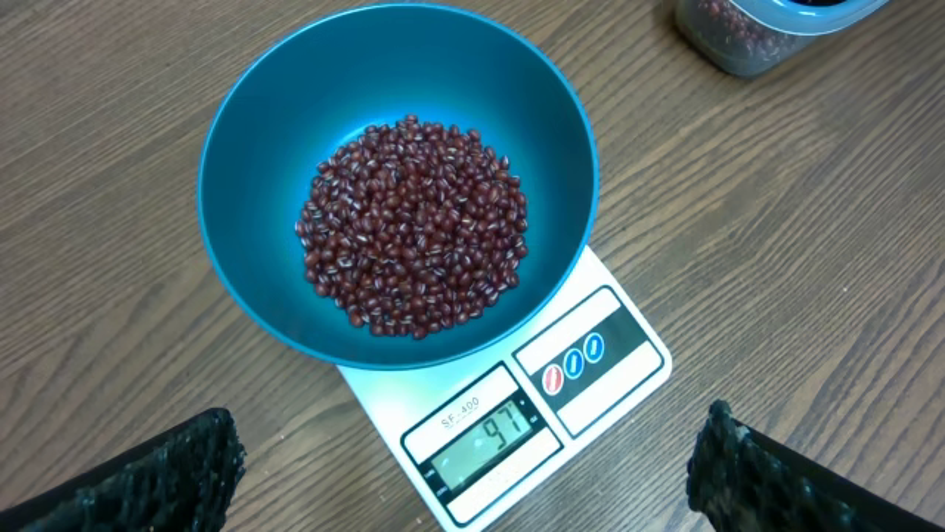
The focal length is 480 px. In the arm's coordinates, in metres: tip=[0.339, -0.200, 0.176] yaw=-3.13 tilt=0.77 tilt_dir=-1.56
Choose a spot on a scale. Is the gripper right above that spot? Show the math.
Scale: at (483, 418)
Spot straight below the gripper: (470, 429)
Error right in the picture ≈ 0.007 m
Error up in the picture ≈ 0.005 m
Picture right, in the arm's axes = (cos(yaw), sin(yaw)) = (cos(-3.13), sin(-3.13)) = (-1.000, -0.012)
Picture up, in the arm's axes = (-sin(yaw), cos(yaw)) = (0.012, -1.000)
Move = error right × picture right + error up × picture up = 0.007 × (-1.000, -0.012) + 0.005 × (0.012, -1.000) = (-0.007, -0.005) m
New position = tip + move = (0.339, -0.200) + (-0.007, -0.005) = (0.332, -0.205) m
Distance to move = √((-0.007)² + (-0.005)²) = 0.009 m
Lined up (within 0.02 m)? 0.009 < 0.02, so yes
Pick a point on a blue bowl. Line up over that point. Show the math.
Blue bowl: at (386, 61)
Spot straight below the gripper: (470, 429)
Error right in the picture ≈ -0.045 m
Error up in the picture ≈ 0.180 m
Picture right, in the arm's axes = (cos(yaw), sin(yaw)) = (cos(-3.13), sin(-3.13)) = (-1.000, -0.012)
Picture up, in the arm's axes = (-sin(yaw), cos(yaw)) = (0.012, -1.000)
Move = error right × picture right + error up × picture up = -0.045 × (-1.000, -0.012) + 0.180 × (0.012, -1.000) = (0.047, -0.179) m
New position = tip + move = (0.339, -0.200) + (0.047, -0.179) = (0.386, -0.379) m
Distance to move = √(0.047² + (-0.179)²) = 0.185 m
Lined up to begin with (within 0.02 m)? 0.185 ≥ 0.02, so no
